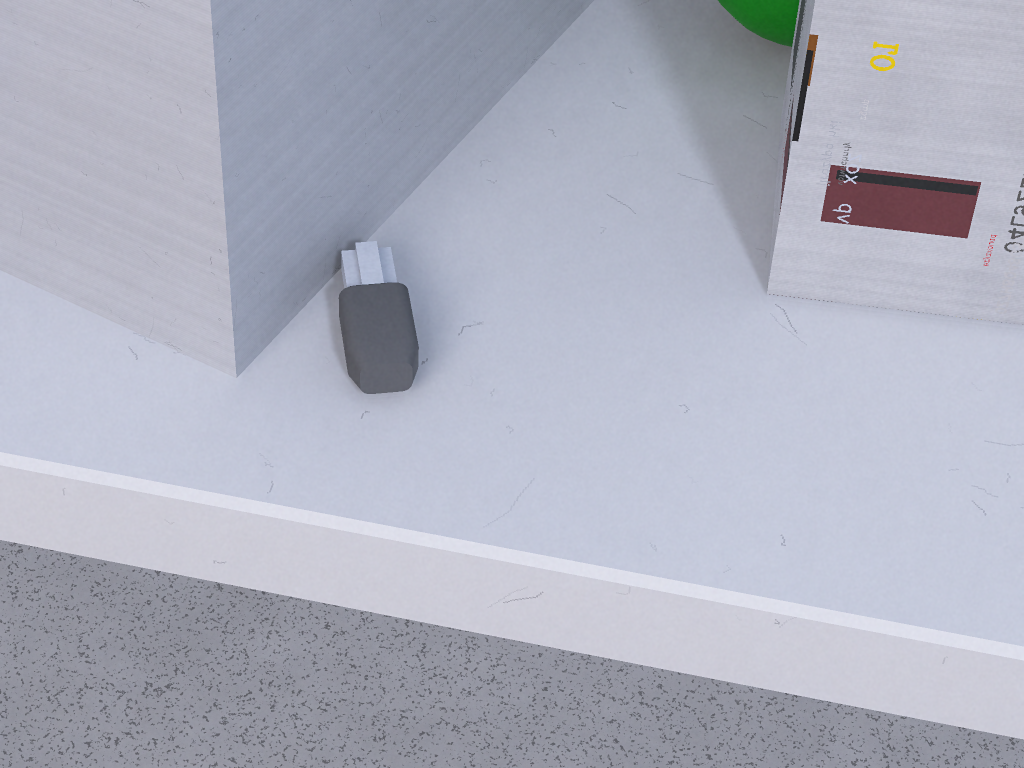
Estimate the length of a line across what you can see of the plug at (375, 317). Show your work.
Physical size ≈ 1.6 cm
Edge pixels: (340, 323), (411, 312)
Size in the image = √((411 - 340)² + (323 - 312)²) = 72 px
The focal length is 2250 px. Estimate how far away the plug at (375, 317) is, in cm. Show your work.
Distance from the camera = focal length · physical size / size in the image = 2250 · 1.6 / 72 = 50.0 cm
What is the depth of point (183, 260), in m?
0.490
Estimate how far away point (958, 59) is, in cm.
47.8
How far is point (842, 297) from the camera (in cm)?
53.0
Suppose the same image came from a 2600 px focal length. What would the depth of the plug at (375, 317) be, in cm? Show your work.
Distance from the camera = focal length · physical size / size in the image = 2600 · 1.6 / 72 = 57.8 cm
